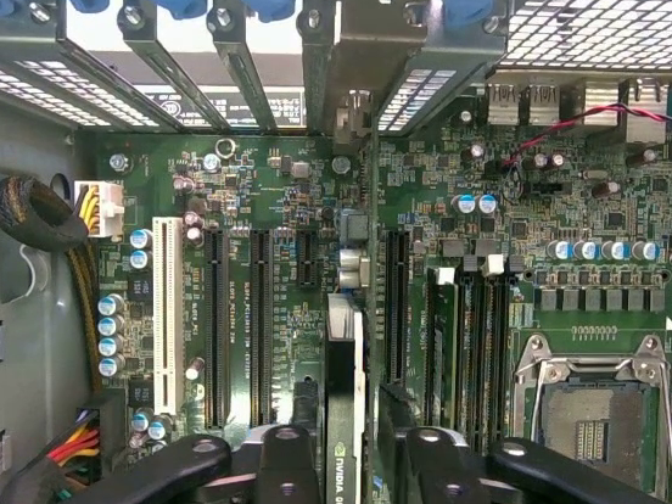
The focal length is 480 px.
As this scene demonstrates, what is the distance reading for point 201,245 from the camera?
0.22 meters

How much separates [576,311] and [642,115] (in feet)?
0.30

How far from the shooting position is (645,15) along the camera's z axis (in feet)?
0.44

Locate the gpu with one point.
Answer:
(347, 351)

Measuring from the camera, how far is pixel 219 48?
11.4cm

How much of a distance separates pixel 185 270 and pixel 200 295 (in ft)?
0.04

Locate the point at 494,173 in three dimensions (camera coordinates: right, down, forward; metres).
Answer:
(0.072, -0.036, 0.219)

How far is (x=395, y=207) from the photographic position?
0.725 ft

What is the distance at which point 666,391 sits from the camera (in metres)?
0.23

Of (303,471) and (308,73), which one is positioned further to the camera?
(308,73)

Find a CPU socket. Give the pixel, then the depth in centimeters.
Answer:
[598,401], 22.7 centimeters

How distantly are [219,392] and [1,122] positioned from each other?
13.7 cm

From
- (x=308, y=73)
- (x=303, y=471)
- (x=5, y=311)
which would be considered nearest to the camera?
(x=303, y=471)

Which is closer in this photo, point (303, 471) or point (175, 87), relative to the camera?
point (303, 471)

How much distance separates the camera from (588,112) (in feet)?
0.61

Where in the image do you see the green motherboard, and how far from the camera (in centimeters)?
(242, 195), 21.7 centimeters

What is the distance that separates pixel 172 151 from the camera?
8.44 inches

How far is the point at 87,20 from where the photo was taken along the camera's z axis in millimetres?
106

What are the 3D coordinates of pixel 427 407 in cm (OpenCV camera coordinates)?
(4.3, 7.2, 22.4)

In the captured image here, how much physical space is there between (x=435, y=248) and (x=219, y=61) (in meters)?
0.13
